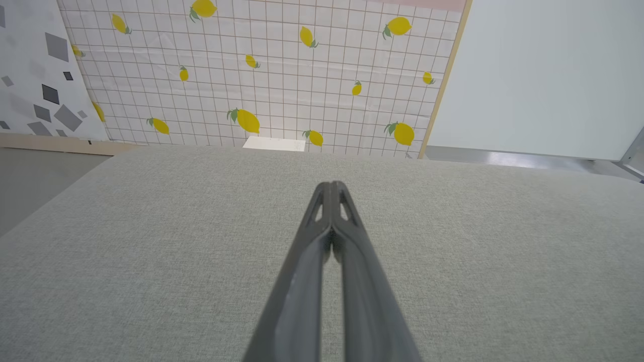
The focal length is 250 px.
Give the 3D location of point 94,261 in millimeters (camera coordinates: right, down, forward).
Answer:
(-213, 86, 224)

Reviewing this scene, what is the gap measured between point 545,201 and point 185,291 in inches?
18.70

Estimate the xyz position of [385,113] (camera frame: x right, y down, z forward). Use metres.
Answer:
(0.236, -0.208, 0.882)

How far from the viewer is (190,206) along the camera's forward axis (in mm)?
292

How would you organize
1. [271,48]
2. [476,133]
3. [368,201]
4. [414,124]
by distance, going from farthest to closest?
1. [476,133]
2. [414,124]
3. [271,48]
4. [368,201]

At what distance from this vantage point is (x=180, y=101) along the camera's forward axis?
87.3 centimetres

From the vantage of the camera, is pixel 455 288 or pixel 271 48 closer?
pixel 455 288

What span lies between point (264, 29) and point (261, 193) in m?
0.64

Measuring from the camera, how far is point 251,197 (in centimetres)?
31.0

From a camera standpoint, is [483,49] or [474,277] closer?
[474,277]

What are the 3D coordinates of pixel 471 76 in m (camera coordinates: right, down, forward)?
(0.605, -0.379, 0.960)

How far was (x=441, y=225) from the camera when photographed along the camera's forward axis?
28.8cm

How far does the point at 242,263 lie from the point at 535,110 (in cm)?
133.5

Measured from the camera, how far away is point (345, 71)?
2.646 feet

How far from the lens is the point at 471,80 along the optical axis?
969 millimetres

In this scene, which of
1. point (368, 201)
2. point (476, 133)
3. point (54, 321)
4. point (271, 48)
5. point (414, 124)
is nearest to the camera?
point (54, 321)

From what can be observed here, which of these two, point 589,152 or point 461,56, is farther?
point 589,152

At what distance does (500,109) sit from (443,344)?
3.810 ft

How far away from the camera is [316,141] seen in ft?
3.11

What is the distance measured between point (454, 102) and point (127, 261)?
1.16 m

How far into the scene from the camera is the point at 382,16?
72.0 centimetres

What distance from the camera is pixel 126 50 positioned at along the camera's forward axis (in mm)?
777

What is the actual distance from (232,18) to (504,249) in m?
0.85
